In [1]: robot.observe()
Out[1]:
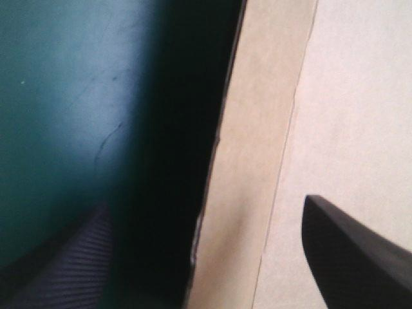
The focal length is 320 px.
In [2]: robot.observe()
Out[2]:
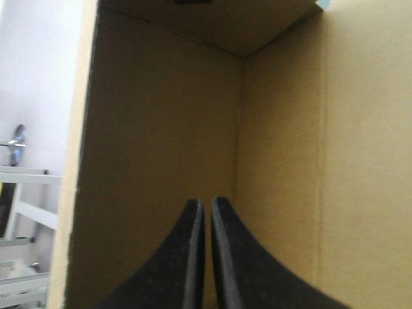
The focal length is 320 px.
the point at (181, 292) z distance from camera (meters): 0.063
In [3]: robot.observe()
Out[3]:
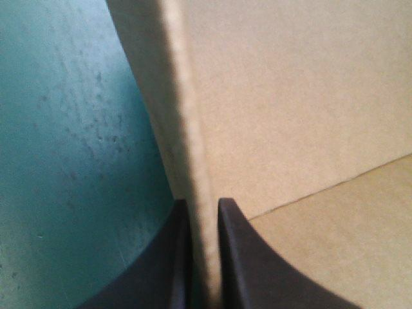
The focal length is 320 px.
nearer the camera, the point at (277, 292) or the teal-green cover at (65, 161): point at (277, 292)
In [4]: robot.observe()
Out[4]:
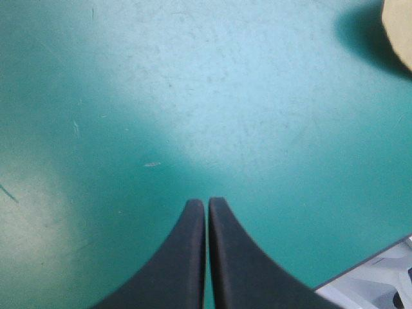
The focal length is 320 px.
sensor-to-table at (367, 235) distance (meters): 0.230
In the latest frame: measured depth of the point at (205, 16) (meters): 0.199
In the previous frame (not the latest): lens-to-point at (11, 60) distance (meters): 0.215
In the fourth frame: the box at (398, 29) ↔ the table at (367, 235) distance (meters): 0.143
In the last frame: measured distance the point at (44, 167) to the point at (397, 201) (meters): 0.239
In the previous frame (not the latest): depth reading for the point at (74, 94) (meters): 0.224
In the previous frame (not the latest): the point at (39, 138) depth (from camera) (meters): 0.216
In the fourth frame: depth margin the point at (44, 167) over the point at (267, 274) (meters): 0.118
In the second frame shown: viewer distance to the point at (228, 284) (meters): 0.066
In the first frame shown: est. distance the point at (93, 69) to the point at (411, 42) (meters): 0.229
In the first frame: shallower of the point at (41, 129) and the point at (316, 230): point at (316, 230)
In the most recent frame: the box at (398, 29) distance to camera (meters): 0.211
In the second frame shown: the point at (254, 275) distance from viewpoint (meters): 0.069
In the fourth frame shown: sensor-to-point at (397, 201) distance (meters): 0.233
